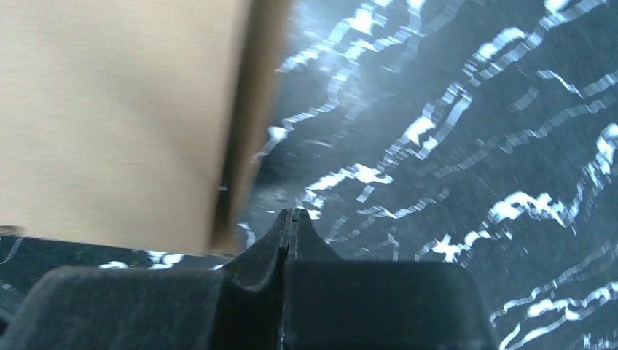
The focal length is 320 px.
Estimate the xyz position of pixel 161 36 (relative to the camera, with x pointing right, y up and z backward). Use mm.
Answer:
(-43, 41, -92)

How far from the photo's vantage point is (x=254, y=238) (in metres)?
0.189

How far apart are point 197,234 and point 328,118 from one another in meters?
0.090

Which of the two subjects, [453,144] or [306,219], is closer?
[306,219]

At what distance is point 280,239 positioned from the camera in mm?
102

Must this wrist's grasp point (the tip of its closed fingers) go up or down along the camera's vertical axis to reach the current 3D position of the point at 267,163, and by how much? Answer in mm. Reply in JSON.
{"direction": "up", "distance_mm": 26}

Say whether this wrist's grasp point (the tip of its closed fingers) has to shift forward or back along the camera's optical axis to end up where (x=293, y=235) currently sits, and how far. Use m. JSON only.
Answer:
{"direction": "back", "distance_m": 0.044}

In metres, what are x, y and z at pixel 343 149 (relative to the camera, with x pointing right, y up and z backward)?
(0.019, 0.016, -0.176)

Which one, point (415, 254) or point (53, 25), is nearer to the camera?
point (53, 25)

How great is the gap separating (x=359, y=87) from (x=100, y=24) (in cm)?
11.5

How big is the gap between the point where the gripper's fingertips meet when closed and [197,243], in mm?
47

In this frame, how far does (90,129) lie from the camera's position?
9.8cm

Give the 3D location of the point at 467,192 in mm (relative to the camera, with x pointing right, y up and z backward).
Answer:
(100, -9, -199)

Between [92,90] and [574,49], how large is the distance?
23.2cm

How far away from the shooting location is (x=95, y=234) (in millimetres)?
107

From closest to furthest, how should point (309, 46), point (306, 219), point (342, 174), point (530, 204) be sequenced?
point (306, 219) → point (309, 46) → point (342, 174) → point (530, 204)

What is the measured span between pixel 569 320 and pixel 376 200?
21.7 cm

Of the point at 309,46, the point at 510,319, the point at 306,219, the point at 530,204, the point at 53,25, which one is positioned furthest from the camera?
the point at 510,319

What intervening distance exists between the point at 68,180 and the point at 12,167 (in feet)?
0.049

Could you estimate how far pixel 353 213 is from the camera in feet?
0.633

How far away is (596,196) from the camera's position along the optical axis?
0.708 feet

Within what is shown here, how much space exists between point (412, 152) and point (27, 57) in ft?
0.558

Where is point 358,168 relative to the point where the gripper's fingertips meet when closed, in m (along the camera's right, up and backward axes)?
(0.036, 0.023, -0.033)

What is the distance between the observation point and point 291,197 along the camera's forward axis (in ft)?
0.600

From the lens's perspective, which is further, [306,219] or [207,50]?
[306,219]

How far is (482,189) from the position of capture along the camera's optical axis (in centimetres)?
20.0

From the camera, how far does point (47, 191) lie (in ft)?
0.328
